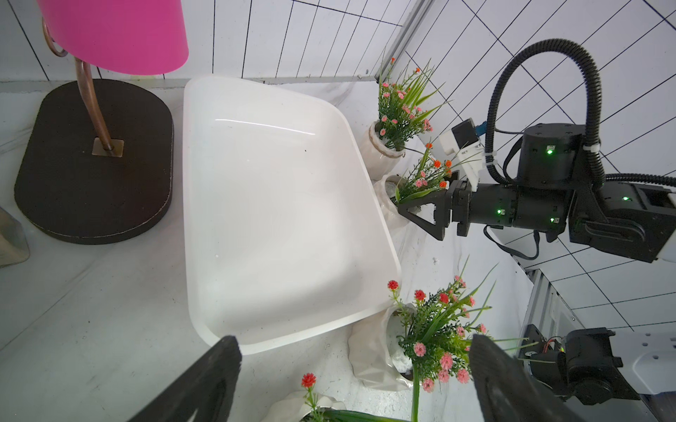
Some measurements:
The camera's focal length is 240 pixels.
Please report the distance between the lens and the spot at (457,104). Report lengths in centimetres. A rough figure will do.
I'd say 65 centimetres.
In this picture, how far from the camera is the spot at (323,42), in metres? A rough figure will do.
The spot at (323,42) sits about 0.54 metres away.
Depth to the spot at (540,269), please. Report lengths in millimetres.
Around 646 millimetres.
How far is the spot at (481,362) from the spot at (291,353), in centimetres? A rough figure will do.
Around 26 centimetres.
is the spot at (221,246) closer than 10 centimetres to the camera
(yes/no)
no
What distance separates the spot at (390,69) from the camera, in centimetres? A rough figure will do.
71 centimetres.
